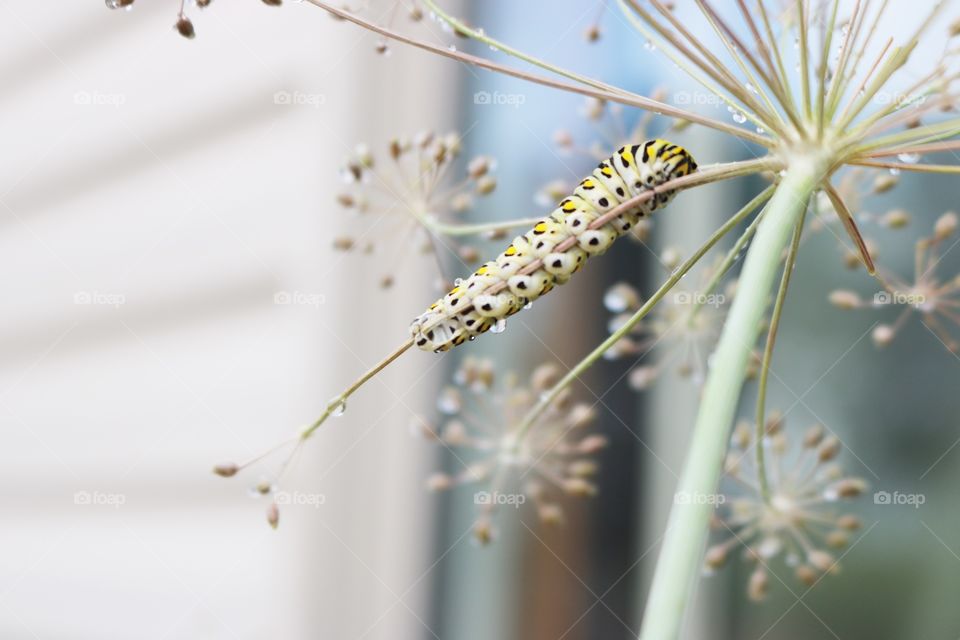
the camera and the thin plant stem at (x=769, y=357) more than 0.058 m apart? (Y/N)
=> Y
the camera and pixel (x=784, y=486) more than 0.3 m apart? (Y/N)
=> N
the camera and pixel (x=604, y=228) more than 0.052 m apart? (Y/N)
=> Y
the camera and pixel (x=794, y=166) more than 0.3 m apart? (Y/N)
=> N
